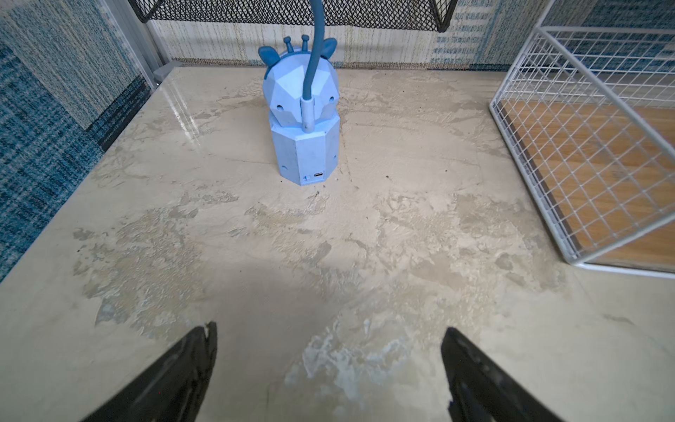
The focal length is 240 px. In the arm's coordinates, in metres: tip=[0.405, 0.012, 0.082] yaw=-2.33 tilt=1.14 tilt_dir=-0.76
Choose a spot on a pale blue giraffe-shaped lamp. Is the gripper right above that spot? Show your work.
Pale blue giraffe-shaped lamp: at (303, 121)
Where the gripper would land: (327, 362)
Offset right in the image: about -0.019 m
Offset up in the image: about 0.149 m
Image right, in the arm's axes = (cos(yaw), sin(yaw)) = (cos(-2.33), sin(-2.33)) = (-0.688, -0.725)
Image up, in the arm's axes = (-sin(yaw), cos(yaw)) = (0.725, -0.688)
Move = offset right * image right + offset up * image up = -0.019 * (-0.688, -0.725) + 0.149 * (0.725, -0.688) = (0.121, -0.089) m
New position = tip + move = (0.405, 0.012) + (0.121, -0.089) = (0.526, -0.077) m
Length of the move = sqrt(0.121^2 + (-0.089)^2) = 0.150 m
Lined up (within 0.02 m)? 0.150 >= 0.02, so no
